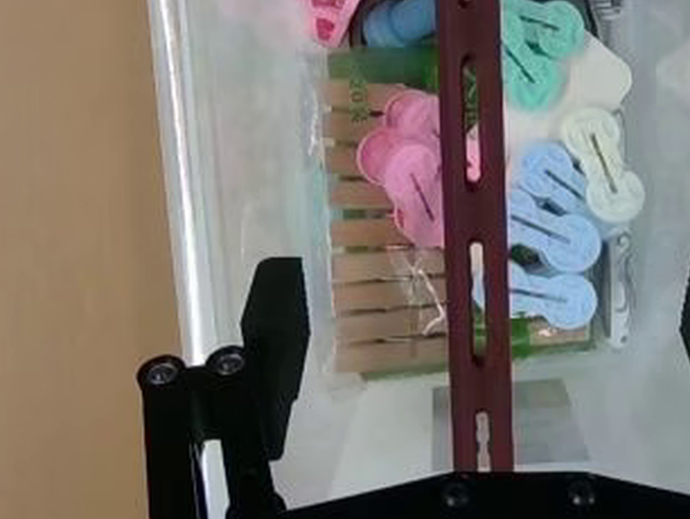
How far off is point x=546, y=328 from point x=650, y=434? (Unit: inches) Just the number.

2.5

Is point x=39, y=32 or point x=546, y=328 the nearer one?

point x=546, y=328

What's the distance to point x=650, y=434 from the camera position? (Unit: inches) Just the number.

14.9

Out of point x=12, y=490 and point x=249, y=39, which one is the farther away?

point x=12, y=490

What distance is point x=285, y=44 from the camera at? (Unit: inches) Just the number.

16.1

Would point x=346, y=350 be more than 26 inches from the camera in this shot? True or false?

false

